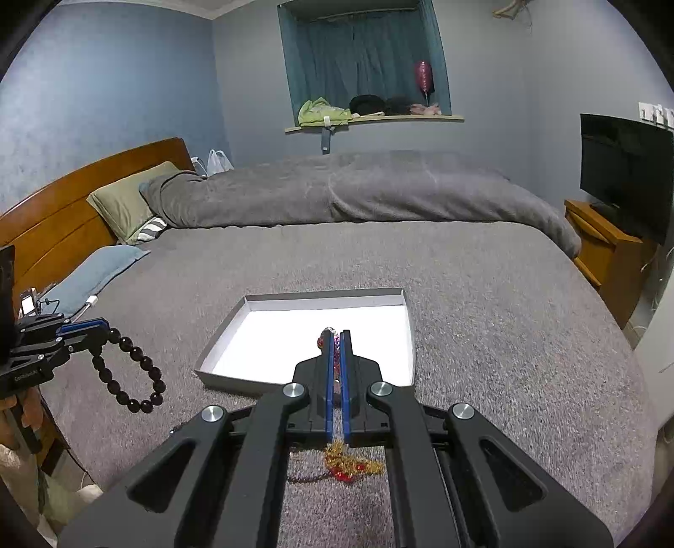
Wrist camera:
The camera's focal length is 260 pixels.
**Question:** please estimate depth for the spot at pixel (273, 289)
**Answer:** 0.54 m

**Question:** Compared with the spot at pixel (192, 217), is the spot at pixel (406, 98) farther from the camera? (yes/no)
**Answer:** yes

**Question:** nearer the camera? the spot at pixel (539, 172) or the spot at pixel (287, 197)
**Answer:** the spot at pixel (287, 197)

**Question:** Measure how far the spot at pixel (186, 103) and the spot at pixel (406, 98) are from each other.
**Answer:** 2.14 m

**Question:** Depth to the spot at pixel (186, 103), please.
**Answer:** 1.63 m

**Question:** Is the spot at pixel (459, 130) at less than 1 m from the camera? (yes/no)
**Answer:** no

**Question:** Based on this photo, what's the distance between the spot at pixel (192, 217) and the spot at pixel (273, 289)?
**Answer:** 0.82 m

